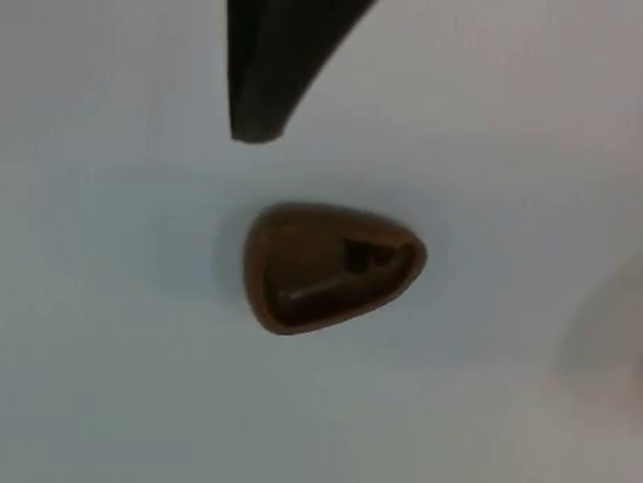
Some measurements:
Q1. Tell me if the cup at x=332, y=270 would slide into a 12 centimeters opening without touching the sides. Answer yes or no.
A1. Yes.

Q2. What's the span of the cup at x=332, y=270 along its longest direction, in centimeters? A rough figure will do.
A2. About 9 centimeters.

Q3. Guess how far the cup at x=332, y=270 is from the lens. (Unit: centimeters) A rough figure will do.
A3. About 47 centimeters.

